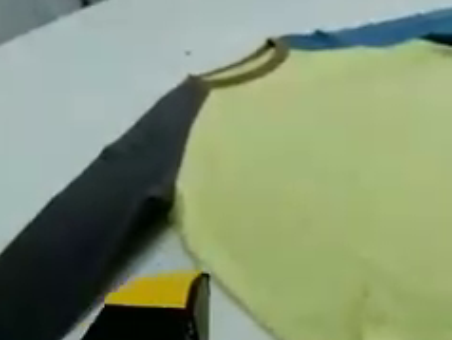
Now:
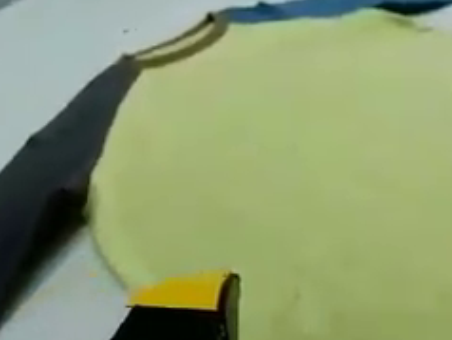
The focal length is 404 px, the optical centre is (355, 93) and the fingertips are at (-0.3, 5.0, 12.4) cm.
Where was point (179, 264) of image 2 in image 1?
[262, 262]
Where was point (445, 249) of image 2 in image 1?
out of view
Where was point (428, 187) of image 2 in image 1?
out of view
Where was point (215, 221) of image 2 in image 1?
[291, 225]
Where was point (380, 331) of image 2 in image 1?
[434, 313]
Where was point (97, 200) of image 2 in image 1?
[183, 207]
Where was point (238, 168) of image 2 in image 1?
[308, 181]
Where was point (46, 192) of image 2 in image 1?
[136, 199]
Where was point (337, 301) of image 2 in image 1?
[396, 290]
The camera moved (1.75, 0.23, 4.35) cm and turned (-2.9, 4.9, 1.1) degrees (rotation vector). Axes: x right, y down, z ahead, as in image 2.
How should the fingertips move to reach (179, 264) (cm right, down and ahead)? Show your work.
Match in image 1: (262, 262)
Lens distortion: too large to triangulate
Depth ≈ 18.2 cm
Right of the camera ≈ -9.1 cm
Down from the camera ≈ 8.9 cm
From the fingertips = (right, down, depth) - fingertips = (-9.1, 8.9, 18.2) - (-0.3, 5.0, 12.4) = (-8.8, 3.9, 5.8) cm
Is that point where the fingertips would close? no
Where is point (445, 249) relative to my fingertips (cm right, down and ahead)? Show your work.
Match in image 1: out of view, so can't triangulate
Depth ≈ 19.2 cm
Right of the camera ≈ 4.6 cm
Down from the camera ≈ 8.0 cm
From the fingertips = (right, down, depth) - fingertips = (4.6, 8.0, 19.2) - (-0.3, 5.0, 12.4) = (4.9, 3.0, 6.8) cm
Is that point where the fingertips would close? no
